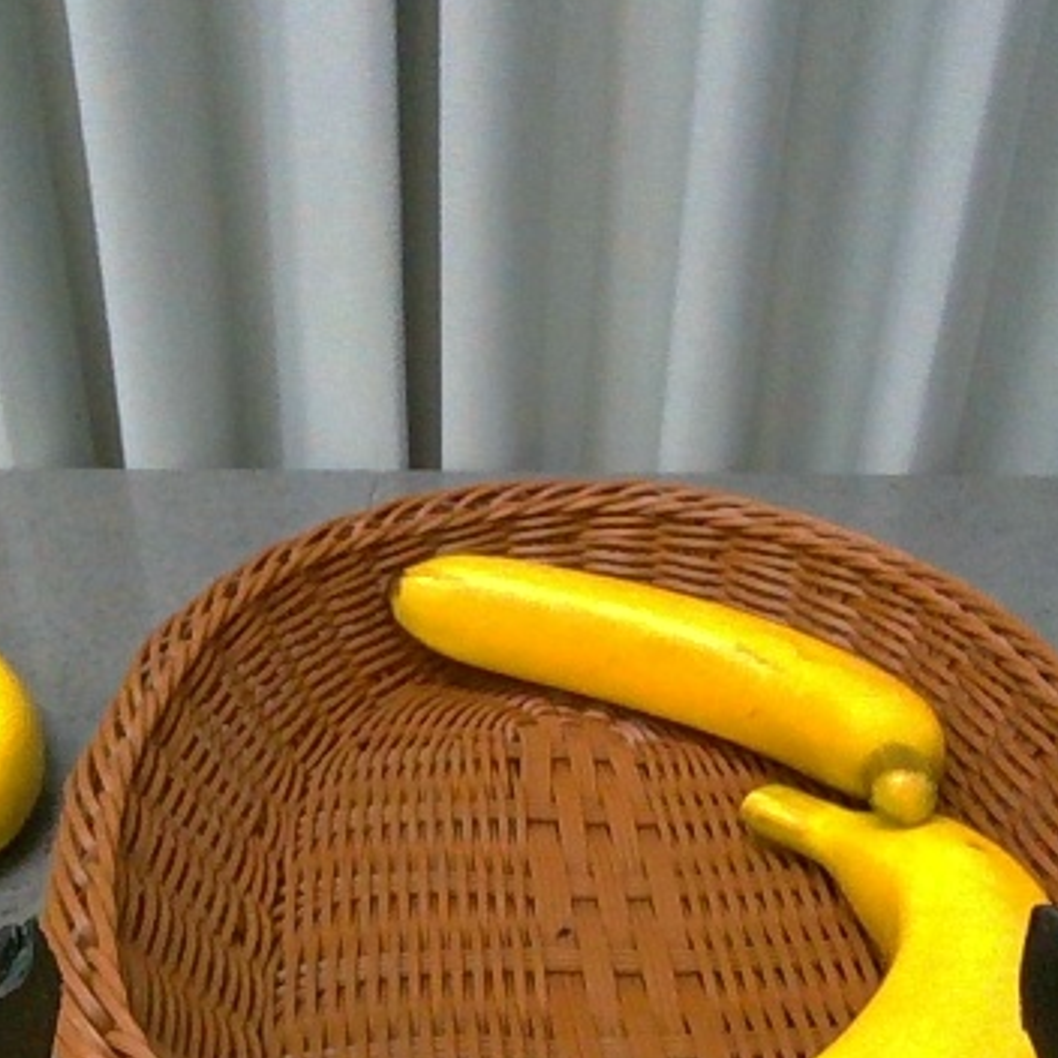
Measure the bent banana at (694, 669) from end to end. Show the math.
True size ≈ 17.6 cm
Edge pixels: (412, 566), (943, 761)
Size in the image = √((943 − 412)² + (761 − 566)²) = 566 px
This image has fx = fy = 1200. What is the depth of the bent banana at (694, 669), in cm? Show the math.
Depth = focal length × true size / size in the image = 1200 × 17.6 / 566 = 37.3 cm
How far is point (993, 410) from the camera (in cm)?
65.1
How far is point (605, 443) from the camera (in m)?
0.668
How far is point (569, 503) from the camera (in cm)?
42.4
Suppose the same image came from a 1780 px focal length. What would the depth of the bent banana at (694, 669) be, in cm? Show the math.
Depth = focal length × true size / size in the image = 1780 × 17.6 / 566 = 55.3 cm
